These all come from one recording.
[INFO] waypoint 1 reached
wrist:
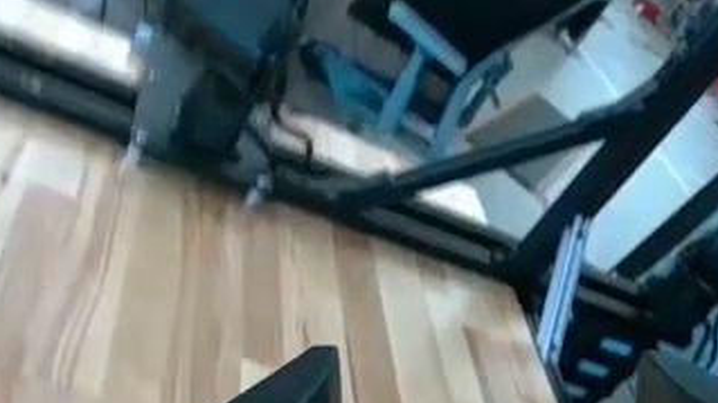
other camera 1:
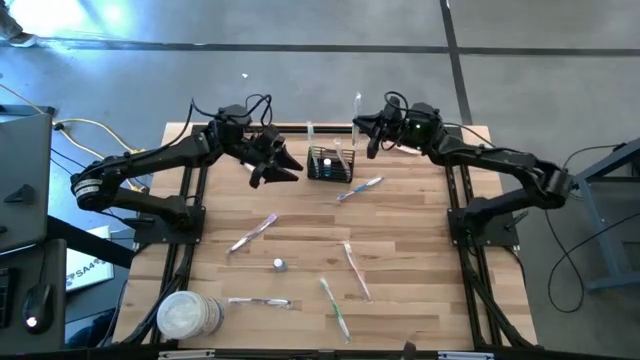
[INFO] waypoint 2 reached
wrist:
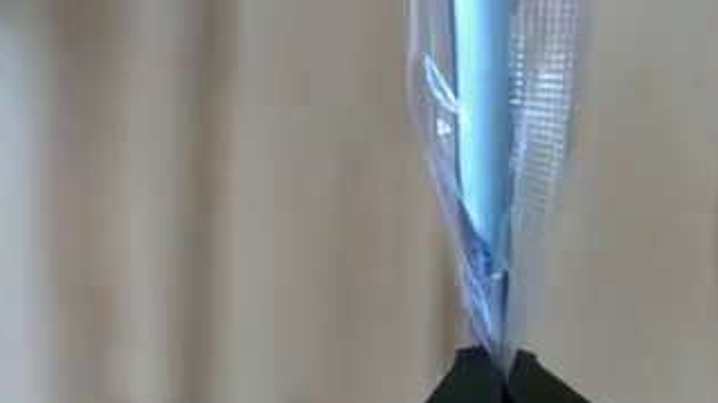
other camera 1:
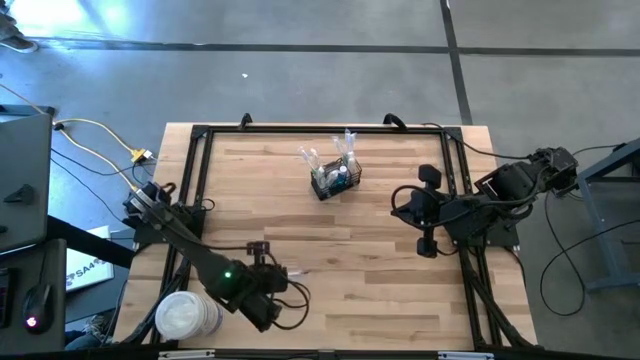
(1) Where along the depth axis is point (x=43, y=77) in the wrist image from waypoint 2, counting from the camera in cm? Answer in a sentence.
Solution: The depth is 31.7 centimeters.
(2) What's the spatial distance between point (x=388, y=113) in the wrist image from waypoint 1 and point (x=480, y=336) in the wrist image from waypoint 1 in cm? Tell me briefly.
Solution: Looks like 158.6 centimeters.
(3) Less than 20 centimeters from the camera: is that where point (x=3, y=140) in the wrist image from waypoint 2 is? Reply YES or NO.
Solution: NO
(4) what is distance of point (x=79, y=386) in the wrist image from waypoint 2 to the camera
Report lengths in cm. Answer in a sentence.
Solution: The camera is 30.8 centimeters from point (x=79, y=386) in the wrist image from waypoint 2.
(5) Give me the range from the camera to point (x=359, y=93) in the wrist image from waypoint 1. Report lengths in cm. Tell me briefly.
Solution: Around 220.7 centimeters.
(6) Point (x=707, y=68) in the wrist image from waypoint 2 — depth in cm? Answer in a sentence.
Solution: That's 23.0 centimeters.
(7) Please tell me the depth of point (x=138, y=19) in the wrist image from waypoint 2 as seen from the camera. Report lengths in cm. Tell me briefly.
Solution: 30.3 centimeters or so.
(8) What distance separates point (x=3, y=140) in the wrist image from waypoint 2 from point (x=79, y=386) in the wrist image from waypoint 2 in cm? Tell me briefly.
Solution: Looks like 10.8 centimeters.
